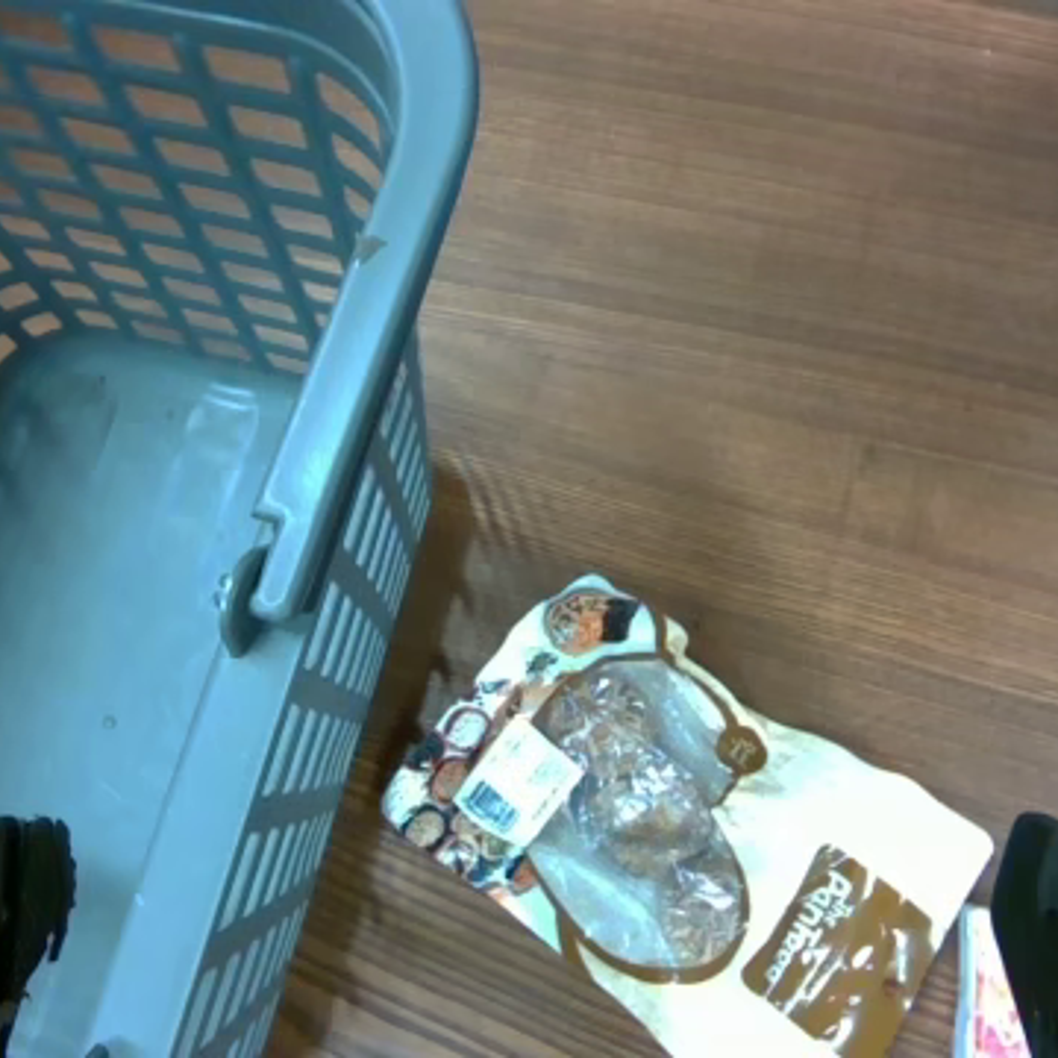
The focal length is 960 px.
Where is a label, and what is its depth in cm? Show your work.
Position in the image: (524, 777)
Endpoints: (483, 826), (551, 744)
Size in the image = √((551 - 483)² + (826 - 744)²) = 107 px
Actual size ≈ 4.7 cm
Distance = focal length · actual size / size in the image = 960 · 4.7 / 107 = 42.2 cm
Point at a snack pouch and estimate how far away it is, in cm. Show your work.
Position in the image: (739, 871)
Endpoints: (466, 699), (913, 998)
Size in the image = √((913 - 466)² + (998 - 699)²) = 538 px
Actual size ≈ 22.6 cm
Distance = focal length · actual size / size in the image = 960 · 22.6 / 538 = 40.3 cm
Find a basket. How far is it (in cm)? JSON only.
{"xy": [7, 245], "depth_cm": 41.4}
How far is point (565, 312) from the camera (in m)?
0.508
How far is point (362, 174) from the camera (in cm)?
30.3
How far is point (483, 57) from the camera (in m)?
0.558
